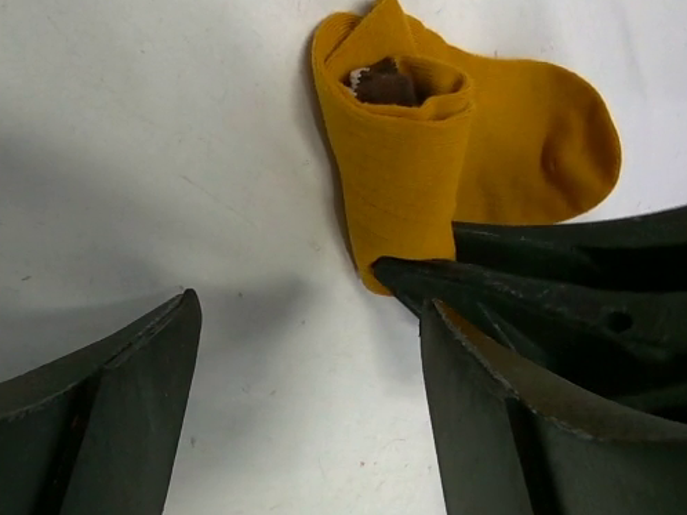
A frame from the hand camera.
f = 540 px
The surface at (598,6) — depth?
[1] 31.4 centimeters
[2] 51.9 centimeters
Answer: [1] 31.4 centimeters
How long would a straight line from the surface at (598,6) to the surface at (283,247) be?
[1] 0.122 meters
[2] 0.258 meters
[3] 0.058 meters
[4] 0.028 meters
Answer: [2] 0.258 meters
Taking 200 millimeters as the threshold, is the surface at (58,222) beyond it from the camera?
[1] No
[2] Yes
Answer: [1] No
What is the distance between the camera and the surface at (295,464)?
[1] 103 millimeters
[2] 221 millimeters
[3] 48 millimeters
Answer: [2] 221 millimeters
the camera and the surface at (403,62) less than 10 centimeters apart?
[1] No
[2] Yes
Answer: [1] No
